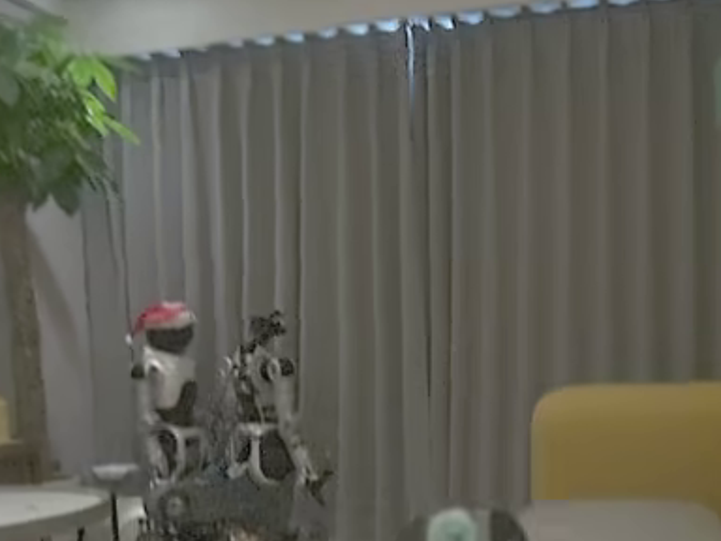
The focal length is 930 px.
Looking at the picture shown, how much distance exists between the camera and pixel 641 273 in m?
3.500

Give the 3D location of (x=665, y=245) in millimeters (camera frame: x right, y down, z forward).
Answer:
(1144, -97, 3483)

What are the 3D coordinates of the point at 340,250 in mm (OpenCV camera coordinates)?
(-77, -69, 3900)

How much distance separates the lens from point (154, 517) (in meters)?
3.286

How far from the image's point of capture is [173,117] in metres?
4.208

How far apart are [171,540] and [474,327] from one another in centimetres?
141.1

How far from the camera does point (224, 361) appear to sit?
13.129 ft

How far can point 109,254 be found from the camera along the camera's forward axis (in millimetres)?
4261

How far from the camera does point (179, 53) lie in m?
4.227

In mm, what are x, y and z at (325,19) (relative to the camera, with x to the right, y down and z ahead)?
(-126, -965, 3979)

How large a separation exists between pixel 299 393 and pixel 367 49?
1.400 meters

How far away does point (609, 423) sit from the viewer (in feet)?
8.642

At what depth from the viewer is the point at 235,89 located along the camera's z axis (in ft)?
13.518

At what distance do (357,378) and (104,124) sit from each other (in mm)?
1322

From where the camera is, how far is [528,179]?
3.677 meters
